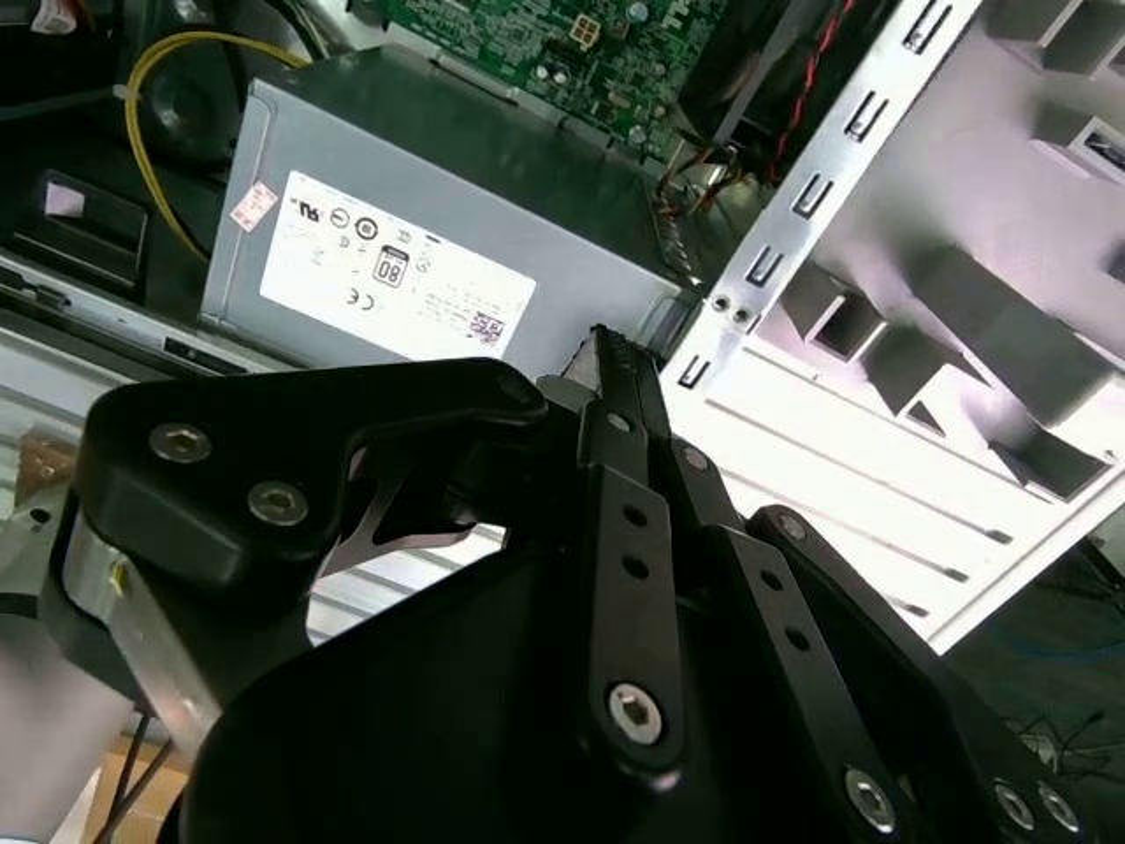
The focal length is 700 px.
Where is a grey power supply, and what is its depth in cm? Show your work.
Position in the image: (412, 218)
Endpoints: (230, 179), (688, 281)
Span in pixels = √((688 − 230)² + (281 − 179)²) = 469 px
Actual span ≈ 13.9 cm
Depth = focal length × actual span ÷ span in pixels = 700 × 13.9 ÷ 469 = 20.7 cm
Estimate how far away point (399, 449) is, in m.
0.101
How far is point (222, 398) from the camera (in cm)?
8.5
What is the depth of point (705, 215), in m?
0.283
